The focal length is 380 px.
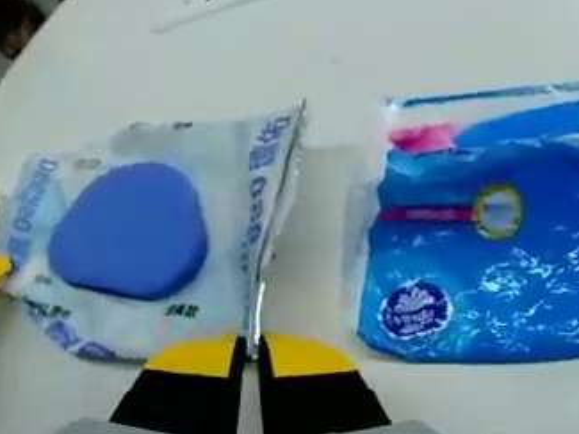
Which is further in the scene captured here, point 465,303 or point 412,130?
point 412,130

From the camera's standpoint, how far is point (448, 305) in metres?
0.115

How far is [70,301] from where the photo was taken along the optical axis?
16.8 cm

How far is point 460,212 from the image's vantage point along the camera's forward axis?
120 mm

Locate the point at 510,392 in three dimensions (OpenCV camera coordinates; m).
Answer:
(0.071, 0.059, 0.097)

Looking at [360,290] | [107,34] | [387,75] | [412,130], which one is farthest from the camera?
[107,34]

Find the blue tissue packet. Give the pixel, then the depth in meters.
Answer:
(524,242), 0.110 meters

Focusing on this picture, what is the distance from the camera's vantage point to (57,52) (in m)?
0.425

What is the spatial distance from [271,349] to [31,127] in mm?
369

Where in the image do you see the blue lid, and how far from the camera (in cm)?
(141, 237), 16.2 cm

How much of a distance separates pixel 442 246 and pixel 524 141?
0.045 metres

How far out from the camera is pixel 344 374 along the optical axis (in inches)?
3.58

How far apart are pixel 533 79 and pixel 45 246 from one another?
0.907ft

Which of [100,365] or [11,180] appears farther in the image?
[11,180]

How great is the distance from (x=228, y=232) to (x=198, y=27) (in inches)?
8.20

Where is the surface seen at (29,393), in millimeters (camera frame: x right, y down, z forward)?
(-140, 110, 161)

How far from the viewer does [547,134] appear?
109 mm

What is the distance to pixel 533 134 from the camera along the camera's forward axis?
111 mm

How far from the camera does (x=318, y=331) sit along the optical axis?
0.434ft
